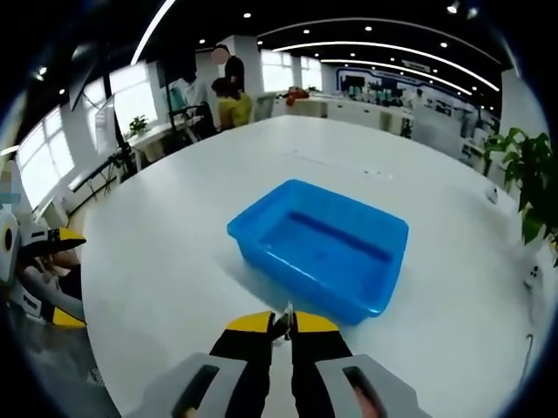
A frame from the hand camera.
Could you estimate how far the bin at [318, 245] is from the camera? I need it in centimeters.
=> I'd say 22.2 cm.
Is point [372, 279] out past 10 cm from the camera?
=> yes
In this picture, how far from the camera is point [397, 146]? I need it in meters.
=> Estimated at 0.539 m.
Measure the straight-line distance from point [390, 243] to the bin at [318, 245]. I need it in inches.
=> Around 3.5 in, point to point.
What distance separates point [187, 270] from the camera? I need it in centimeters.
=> 20.4 cm, roughly.
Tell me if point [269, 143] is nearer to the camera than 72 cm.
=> yes
